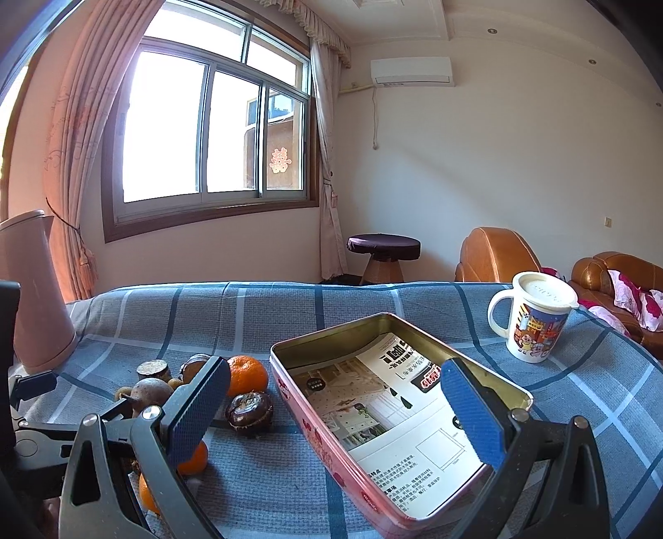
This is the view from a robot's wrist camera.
estimated depth of pixel x=443, y=243: 2.2 m
measured depth of pixel x=371, y=244: 1.9 m
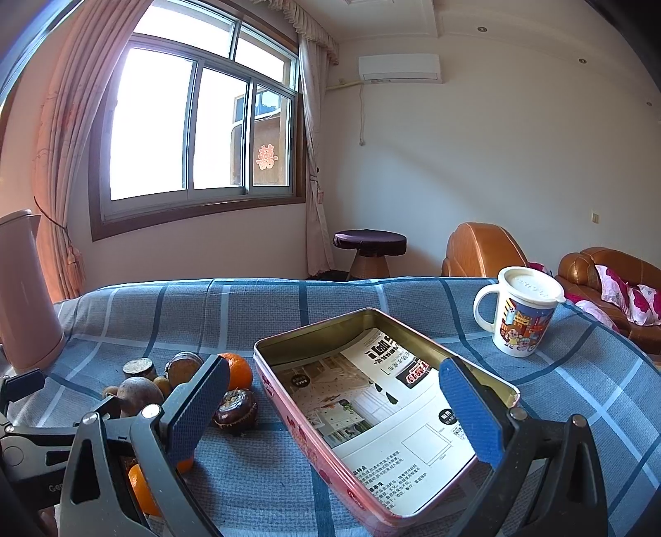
estimated depth of pixel x=496, y=184: 1.9 m
measured depth of pixel x=282, y=230: 2.0 m
